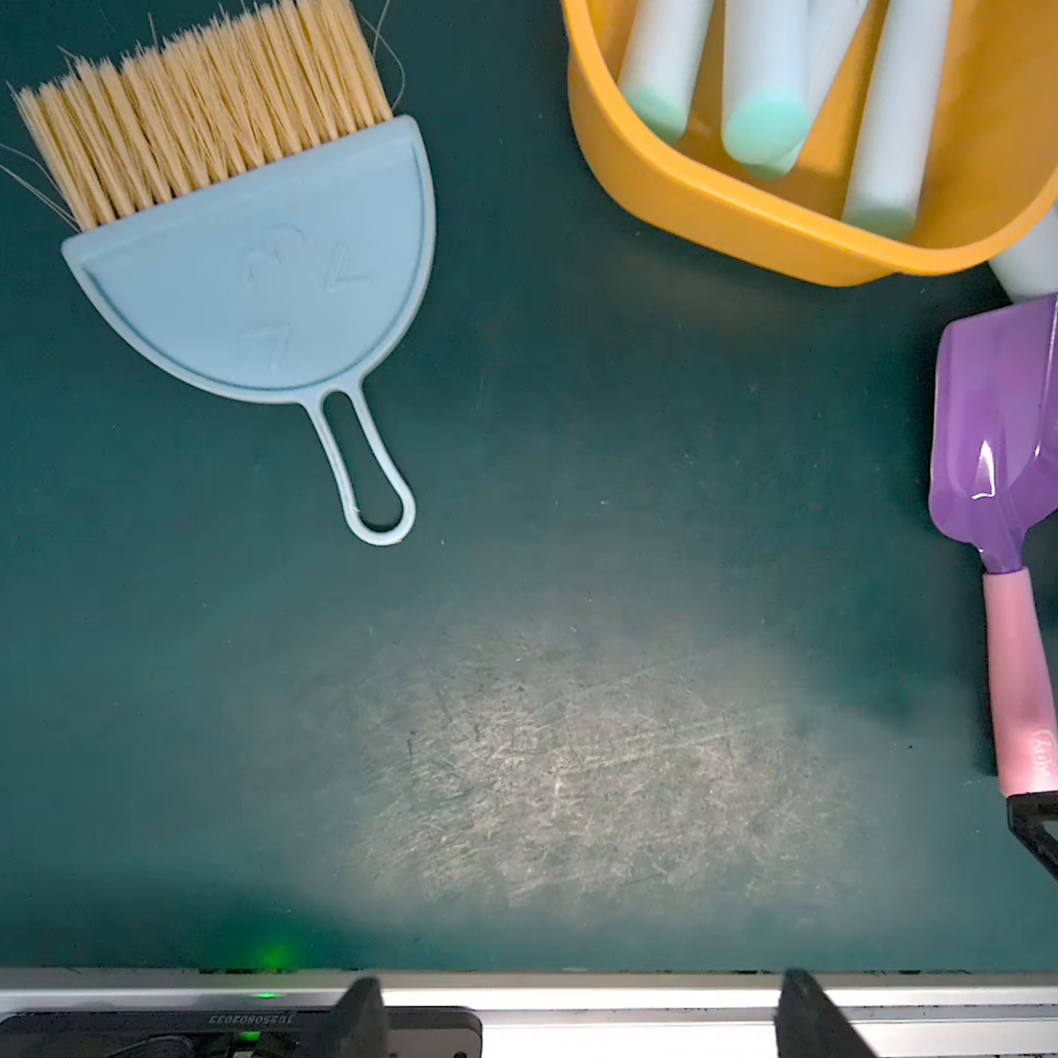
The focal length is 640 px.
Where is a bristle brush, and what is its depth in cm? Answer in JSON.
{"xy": [231, 152], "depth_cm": 21.1}
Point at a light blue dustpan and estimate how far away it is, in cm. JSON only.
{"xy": [263, 285], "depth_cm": 22.2}
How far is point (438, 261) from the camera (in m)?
0.234
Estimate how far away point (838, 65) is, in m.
0.219
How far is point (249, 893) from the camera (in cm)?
27.5
